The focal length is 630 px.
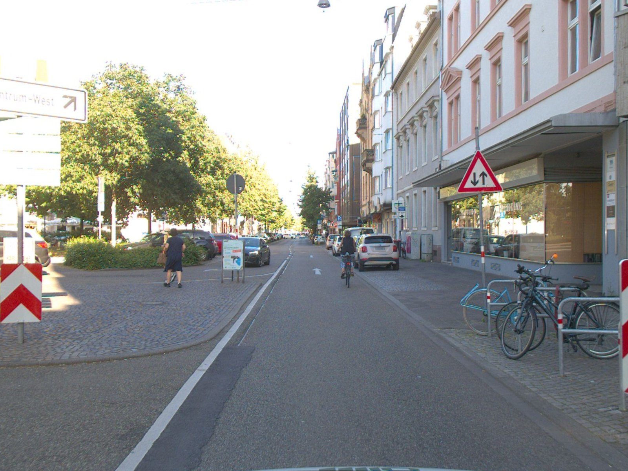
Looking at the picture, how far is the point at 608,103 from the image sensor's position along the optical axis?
14.0 m

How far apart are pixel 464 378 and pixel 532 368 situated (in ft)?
3.14

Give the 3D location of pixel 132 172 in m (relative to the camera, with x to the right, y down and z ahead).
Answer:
(-9.10, -2.99, 32.15)

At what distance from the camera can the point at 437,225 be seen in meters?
33.3

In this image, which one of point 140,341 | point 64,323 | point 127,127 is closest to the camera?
point 140,341

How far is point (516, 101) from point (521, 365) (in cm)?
1433

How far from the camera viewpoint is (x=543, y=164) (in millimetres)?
17658

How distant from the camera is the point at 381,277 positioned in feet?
77.4

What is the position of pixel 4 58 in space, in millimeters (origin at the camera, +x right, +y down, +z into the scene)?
(-3890, -2120, 8097)

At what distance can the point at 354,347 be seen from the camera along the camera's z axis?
8960 millimetres

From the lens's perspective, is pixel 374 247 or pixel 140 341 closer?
pixel 140 341

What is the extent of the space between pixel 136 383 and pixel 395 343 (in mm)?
4090

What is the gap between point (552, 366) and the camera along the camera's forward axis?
7.56 m

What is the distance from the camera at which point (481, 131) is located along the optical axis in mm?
24258

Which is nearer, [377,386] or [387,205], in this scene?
[377,386]

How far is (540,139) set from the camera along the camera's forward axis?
15.1 m

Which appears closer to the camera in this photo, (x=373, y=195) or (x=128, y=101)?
(x=128, y=101)

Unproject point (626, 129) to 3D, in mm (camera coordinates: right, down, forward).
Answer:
(6597, -2132, 13156)

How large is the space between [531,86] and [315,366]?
46.6 feet

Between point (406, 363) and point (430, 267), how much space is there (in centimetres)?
2096

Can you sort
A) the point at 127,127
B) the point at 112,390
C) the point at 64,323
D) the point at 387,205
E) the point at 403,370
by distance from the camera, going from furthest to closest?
the point at 387,205, the point at 127,127, the point at 64,323, the point at 403,370, the point at 112,390

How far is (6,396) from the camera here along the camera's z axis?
613cm

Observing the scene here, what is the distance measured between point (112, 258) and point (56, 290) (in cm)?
955
